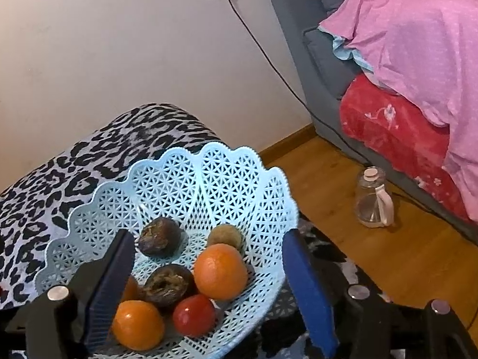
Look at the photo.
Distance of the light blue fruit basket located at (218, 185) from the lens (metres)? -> 0.262 m
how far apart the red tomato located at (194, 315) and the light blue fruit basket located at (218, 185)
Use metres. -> 0.122 m
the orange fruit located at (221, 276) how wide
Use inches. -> 1.3 in
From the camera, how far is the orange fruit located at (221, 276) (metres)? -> 0.177 m
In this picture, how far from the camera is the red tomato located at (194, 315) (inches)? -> 6.6 in
